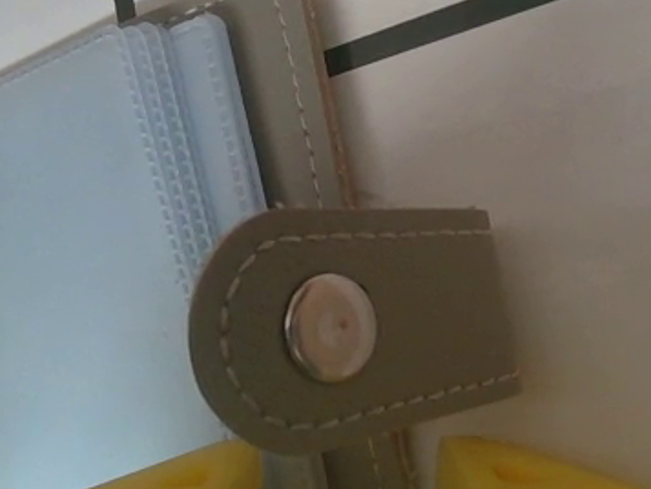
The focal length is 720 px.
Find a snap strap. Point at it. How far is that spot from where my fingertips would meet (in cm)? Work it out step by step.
Where the fingertips would meet: pixel (350, 476), depth: about 9.3 cm
Snap strap: pixel (354, 332), depth: about 6.4 cm
Forward = object depth - fingertip depth = 6.4 - 9.3 = -2.9 cm
Right of the fingertips: about 0.0 cm
Down from the fingertips: about -2.4 cm
Distance = sqrt(forward^2 + right^2 + down^2) = sqrt((-2.9)^2 + 0.0^2 + (-2.4)^2) = 3.8 cm
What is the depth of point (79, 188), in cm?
10.6
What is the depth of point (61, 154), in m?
0.108
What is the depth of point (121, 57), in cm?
10.3
